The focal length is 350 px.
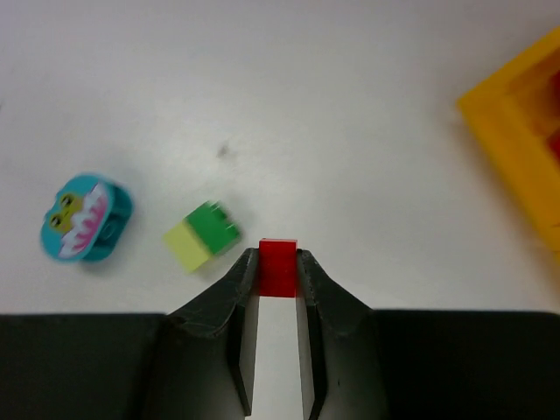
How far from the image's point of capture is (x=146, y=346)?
34mm

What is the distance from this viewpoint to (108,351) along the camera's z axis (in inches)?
1.26

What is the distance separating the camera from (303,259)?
0.422 ft

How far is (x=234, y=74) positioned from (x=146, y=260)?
158 millimetres

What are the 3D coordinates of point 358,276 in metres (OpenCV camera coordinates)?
(0.058, 0.049, 0.247)

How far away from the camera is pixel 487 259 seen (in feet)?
0.81

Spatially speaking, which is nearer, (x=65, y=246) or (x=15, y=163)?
(x=65, y=246)

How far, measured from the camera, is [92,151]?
266 millimetres

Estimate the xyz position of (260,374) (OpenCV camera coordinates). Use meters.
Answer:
(-0.012, 0.116, 0.240)

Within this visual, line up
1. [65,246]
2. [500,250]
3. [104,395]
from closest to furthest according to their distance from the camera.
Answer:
1. [104,395]
2. [65,246]
3. [500,250]

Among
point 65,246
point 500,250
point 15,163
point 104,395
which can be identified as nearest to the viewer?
point 104,395

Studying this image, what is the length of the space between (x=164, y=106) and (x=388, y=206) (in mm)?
189

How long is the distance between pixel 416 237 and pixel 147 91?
23.5 cm

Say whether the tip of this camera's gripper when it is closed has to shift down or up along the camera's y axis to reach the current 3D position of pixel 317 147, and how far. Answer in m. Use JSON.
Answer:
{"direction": "up", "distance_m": 0.067}

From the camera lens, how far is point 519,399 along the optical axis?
0.094 feet

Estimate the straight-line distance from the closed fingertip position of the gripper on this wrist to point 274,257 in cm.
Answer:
0.9

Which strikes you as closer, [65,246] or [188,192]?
[65,246]

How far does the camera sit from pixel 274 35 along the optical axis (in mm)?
276

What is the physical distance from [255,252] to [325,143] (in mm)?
146

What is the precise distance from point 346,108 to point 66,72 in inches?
8.92

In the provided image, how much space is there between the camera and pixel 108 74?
0.28m

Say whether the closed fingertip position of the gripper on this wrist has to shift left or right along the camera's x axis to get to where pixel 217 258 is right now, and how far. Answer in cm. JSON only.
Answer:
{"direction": "left", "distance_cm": 4.4}

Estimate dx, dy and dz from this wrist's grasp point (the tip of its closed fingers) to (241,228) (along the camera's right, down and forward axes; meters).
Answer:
(-0.026, -0.006, 0.106)

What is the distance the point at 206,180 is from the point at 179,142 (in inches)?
1.48

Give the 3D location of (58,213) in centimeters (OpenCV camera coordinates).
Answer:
(-14.7, 0.3, 22.9)

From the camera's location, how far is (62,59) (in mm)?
278

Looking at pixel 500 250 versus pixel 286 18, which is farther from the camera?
pixel 286 18
